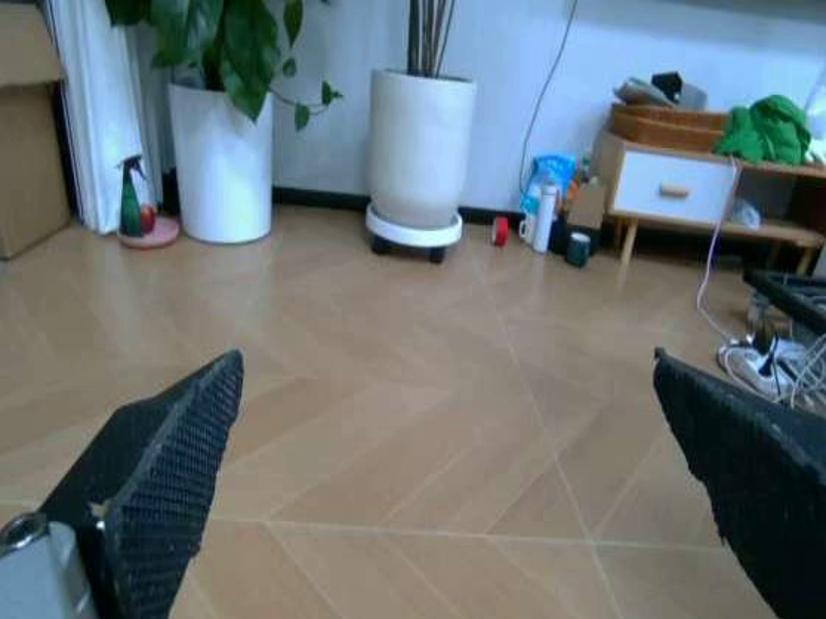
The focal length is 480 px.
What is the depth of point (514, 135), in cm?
219.8
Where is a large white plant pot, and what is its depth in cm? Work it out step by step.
Location: (221, 148)
Edges: (176, 164), (271, 164)
Span in the image = 271 - 176 = 95 px
True span ~ 33.9 cm
Distance = focal length * true span / span in the image = 480 * 33.9 / 95 = 171.3 cm
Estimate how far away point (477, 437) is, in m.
1.11
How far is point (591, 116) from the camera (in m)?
2.17
